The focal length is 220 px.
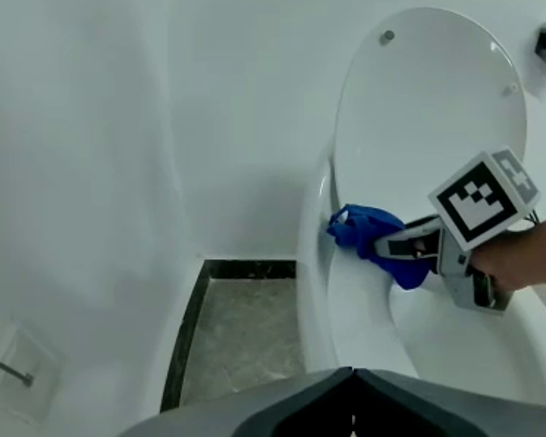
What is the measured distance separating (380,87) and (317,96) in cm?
28.9

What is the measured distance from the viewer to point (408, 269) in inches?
9.38

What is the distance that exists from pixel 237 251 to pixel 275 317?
0.269 meters

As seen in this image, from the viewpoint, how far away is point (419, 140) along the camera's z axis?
302 millimetres

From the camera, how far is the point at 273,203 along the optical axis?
0.708 m

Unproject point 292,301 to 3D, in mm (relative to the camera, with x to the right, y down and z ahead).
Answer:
(58, 281, 732)

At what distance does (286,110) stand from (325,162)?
1.030ft

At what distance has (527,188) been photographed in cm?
10.1

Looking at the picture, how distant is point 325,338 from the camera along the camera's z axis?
0.651 ft

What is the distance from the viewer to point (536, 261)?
0.332 ft

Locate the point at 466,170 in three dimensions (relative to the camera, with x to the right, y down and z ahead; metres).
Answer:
(0.150, -0.047, 0.135)

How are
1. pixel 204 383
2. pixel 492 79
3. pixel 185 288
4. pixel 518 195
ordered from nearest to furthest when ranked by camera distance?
1. pixel 518 195
2. pixel 492 79
3. pixel 204 383
4. pixel 185 288

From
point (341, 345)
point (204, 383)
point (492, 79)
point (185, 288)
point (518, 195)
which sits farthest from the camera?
point (185, 288)

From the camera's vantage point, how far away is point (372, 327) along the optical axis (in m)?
0.200

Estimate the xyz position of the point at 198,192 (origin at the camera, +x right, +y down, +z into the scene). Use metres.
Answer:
(-0.226, -0.080, 0.716)

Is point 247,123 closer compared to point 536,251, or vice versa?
point 536,251

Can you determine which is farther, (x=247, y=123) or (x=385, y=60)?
(x=247, y=123)

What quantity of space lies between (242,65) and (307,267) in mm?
521

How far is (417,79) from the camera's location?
0.276m

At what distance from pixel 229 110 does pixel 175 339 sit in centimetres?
60.0

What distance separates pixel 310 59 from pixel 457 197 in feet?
1.724

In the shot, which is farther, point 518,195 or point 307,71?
point 307,71

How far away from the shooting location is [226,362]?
0.569m
